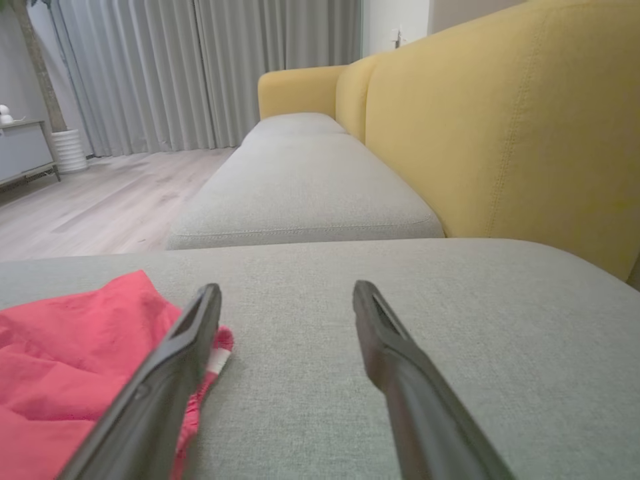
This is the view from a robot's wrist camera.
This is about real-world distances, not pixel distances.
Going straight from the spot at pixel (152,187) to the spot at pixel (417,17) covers one hundred ninety centimetres.
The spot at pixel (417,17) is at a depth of one hundred eighty-one centimetres.
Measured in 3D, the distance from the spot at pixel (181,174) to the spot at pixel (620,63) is two hundred sixty-three centimetres.
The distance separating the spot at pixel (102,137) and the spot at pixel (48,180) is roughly one hundred ten centimetres.
